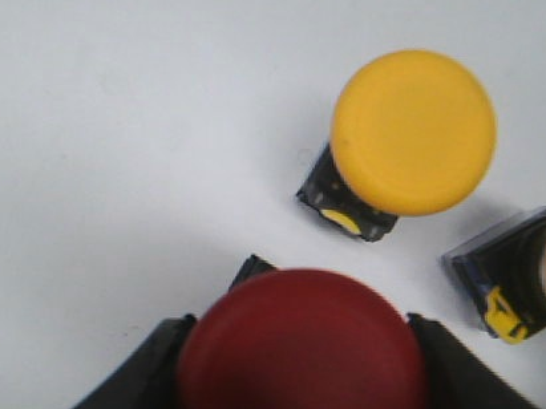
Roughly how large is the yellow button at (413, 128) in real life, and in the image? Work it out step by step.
Actual span ≈ 3.8 cm
Endpoints: (413, 51), (413, 214)
Apparent span = 214 − 51 = 163 px
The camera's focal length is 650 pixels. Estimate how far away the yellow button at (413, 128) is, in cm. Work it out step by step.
Distance = focal length × actual span ÷ apparent span = 650 × 3.8 ÷ 163 = 15.2 cm
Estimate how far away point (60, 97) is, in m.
0.215
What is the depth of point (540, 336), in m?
0.227
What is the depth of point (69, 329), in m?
0.209
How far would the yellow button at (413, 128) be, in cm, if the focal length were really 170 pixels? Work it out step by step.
Distance = focal length × actual span ÷ apparent span = 170 × 3.8 ÷ 163 = 4.0 cm
